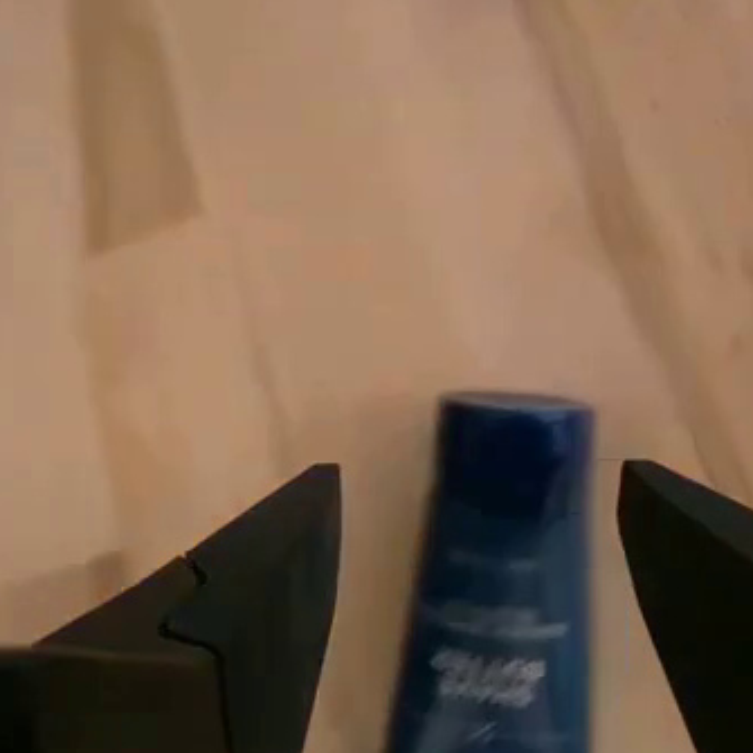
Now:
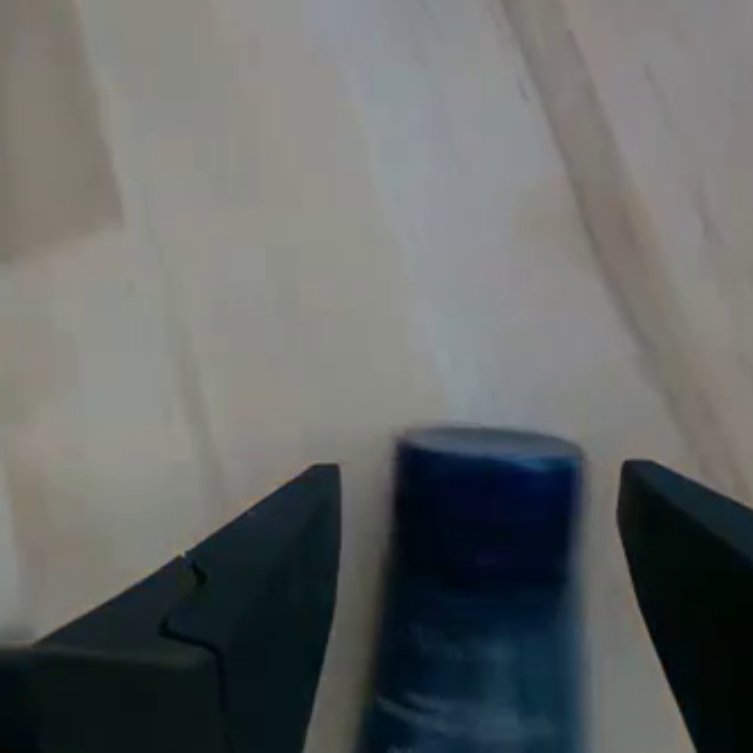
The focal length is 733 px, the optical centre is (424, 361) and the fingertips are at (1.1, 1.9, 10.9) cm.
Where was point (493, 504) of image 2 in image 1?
[519, 448]
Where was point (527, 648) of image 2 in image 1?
[546, 565]
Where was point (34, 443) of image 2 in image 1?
[128, 407]
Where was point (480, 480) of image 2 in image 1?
[508, 430]
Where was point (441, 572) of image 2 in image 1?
[476, 500]
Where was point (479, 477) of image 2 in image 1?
[507, 428]
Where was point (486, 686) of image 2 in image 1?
[513, 596]
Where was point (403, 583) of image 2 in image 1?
[445, 508]
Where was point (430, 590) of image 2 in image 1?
[469, 516]
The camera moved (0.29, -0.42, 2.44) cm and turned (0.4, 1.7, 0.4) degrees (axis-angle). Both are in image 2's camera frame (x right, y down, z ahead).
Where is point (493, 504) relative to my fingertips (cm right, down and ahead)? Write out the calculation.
Match in image 1: (519, 448)
Lens distortion: small
Without the rotation = (519, 448) rotated by (-0.4, -1.7, -0.4) degrees = (498, 452)
Parallax in y = 452 - 504 = -52 px
Pixels from centre = 452 - 361 = 91 px
Depth = (focal length × move down - pixels from centre × move ahead) / parallax = (733 × (-0.42) - 91 × 2.44) / (-52) = (-307.86 - 222.04) / (-52) = -529.9 / (-52) = 10.2 cm
Right of the camera = (x - centre x) × depth / focal length = (493 - 424) × 10.2 / 733 = 1.0 cm
Down from the camera = (y - centre y) × depth / focal length = (504 - 361) × 10.2 / 733 = 2.0 cm
Offset = (right, down, depth) - fingertips = (1.0, 2.0, 10.2) - (1.1, 1.9, 10.9) = (-0.1, 0.1, -0.7) cm
Would closing now pinch that exact spot? yes
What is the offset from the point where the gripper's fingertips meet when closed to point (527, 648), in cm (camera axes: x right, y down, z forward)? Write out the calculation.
Match in image 1: (546, 565)
Lens distortion: small
Without the rotation = (546, 565) rotated by (-0.4, -1.7, -0.4) degrees = (525, 569)
Parallax in y = 569 - 648 = -79 px
Pixels from centre = 569 - 361 = 208 px
Depth = (focal length × move down - pixels from centre × move ahead) / parallax = (733 × (-0.42) - 208 × 2.44) / (-79) = (-307.86 - 507.52) / (-79) = -815.38 / (-79) = 10.3 cm
Right of the camera = (x - centre x) × depth / focal length = (527 - 424) × 10.3 / 733 = 1.4 cm
Down from the camera = (y - centre y) × depth / focal length = (648 - 361) × 10.3 / 733 = 4.0 cm
Offset = (right, down, depth) - fingertips = (1.4, 4.0, 10.3) - (1.1, 1.9, 10.9) = (0.3, 2.1, -0.6) cm
Would closing now pinch that exact spot? no
